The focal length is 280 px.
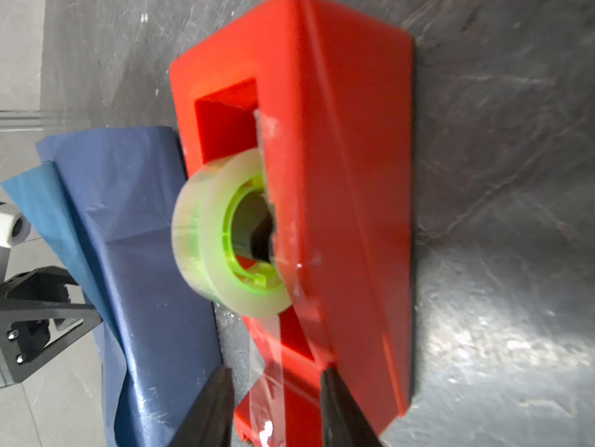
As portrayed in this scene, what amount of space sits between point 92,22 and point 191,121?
0.324m

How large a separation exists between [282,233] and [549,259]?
0.087 m

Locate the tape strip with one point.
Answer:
(269, 331)

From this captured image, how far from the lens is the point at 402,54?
0.310ft

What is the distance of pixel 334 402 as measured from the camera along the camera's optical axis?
0.077 m

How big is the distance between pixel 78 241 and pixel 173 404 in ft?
0.447

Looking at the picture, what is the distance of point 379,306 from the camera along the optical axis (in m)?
0.106

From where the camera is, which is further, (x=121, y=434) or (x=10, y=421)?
(x=10, y=421)

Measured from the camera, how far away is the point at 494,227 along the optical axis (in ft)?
0.340

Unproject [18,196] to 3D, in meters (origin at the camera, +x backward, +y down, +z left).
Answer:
(-0.169, -0.016, 0.178)

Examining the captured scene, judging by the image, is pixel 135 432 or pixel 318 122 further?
pixel 135 432

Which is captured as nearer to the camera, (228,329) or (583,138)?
(583,138)

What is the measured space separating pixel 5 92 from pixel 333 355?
0.877 metres

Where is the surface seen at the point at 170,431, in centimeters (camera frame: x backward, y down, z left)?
(-21.8, 15.1, 10.0)

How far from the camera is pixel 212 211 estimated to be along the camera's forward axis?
3.28 inches

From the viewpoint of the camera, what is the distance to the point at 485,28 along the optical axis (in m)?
0.092

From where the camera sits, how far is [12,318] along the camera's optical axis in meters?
0.219

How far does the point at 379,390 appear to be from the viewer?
11.5 centimetres

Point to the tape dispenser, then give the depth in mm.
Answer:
(348, 184), 84 mm
